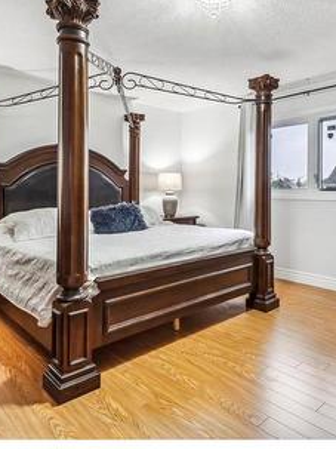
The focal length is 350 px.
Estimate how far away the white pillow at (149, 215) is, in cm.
398.4
